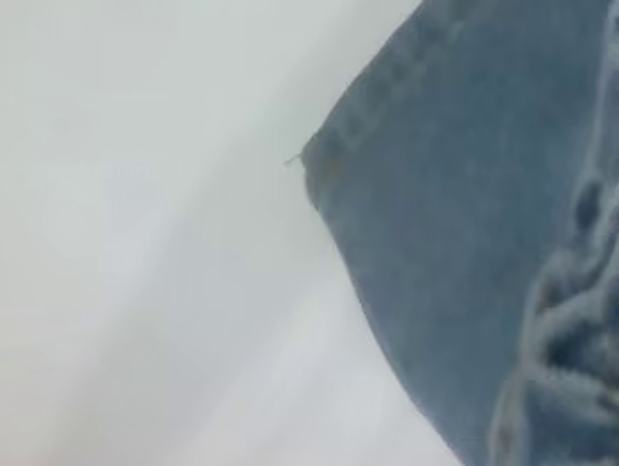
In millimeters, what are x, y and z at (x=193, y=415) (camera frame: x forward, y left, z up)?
(513, 43, -67)

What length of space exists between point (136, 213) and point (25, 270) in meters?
0.073

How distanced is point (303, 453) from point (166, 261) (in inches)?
4.36

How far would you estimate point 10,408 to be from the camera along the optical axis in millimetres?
587

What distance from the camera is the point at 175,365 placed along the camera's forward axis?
526mm

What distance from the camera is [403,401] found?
451 millimetres

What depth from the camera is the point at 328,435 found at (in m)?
0.468

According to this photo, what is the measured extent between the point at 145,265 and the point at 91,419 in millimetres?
64

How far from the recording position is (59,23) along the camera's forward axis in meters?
0.640

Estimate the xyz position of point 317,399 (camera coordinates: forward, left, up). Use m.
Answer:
(0.476, -0.003, -0.057)

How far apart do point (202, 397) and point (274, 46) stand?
0.454 ft

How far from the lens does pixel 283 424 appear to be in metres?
0.483

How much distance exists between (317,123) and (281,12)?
0.056 m

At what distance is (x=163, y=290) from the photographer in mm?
542

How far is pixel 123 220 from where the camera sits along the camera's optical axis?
570mm

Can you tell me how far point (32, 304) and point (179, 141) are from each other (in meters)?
0.103

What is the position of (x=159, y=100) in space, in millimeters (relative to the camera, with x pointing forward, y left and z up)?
(574, 63, 56)

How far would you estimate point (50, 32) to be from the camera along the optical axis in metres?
0.642
